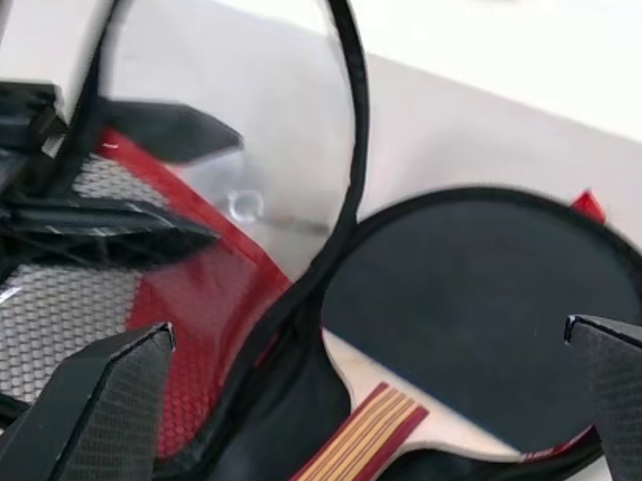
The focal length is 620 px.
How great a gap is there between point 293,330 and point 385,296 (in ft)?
0.177

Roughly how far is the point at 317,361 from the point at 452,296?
8.3 centimetres

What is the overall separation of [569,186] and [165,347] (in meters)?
0.357

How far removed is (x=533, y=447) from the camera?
266mm

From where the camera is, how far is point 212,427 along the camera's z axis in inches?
10.44

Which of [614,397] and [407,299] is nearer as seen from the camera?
[614,397]

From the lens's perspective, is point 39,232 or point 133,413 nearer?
point 133,413

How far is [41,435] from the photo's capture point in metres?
0.066

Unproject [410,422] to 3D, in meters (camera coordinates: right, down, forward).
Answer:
(0.039, 0.080, 0.266)

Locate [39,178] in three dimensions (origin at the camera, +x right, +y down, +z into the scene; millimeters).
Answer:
(-111, -24, 240)

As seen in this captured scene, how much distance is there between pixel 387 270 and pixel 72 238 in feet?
0.558

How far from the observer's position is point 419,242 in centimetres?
35.4

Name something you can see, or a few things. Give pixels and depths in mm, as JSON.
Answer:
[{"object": "table tennis paddle", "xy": [477, 323], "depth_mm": 314}]

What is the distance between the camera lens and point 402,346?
30.3cm

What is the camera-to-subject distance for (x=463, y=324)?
31.4 cm

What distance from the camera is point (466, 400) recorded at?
0.925 feet

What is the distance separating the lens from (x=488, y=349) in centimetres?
30.3

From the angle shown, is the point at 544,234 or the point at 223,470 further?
the point at 544,234
